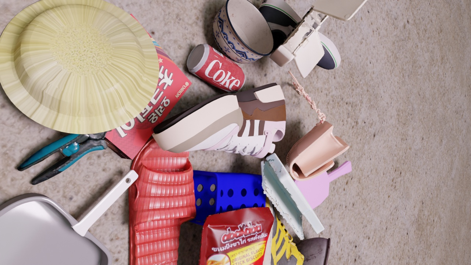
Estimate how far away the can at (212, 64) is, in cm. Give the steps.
Edge pixels: (190, 52), (242, 87)
Real span: about 10.7 cm
Span in pixels = sqrt((242 - 190)^2 + (87 - 52)^2) = 63 px
Focal length: about 340 px
Depth = focal length * real span / span in pixels = 340 * 10.7 / 63 = 57.7 cm
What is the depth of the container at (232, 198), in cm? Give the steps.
Edge pixels: (195, 197), (266, 197)
Real span: about 12.2 cm
Span in pixels = 266 - 195 = 71 px
Depth = focal length * real span / span in pixels = 340 * 12.2 / 71 = 58.4 cm
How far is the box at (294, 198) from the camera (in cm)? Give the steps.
Edge pixels: (266, 157), (317, 234)
Real span: about 16.9 cm
Span in pixels = sqrt((317 - 266)^2 + (234 - 157)^2) = 92 px
Depth = focal length * real span / span in pixels = 340 * 16.9 / 92 = 62.5 cm
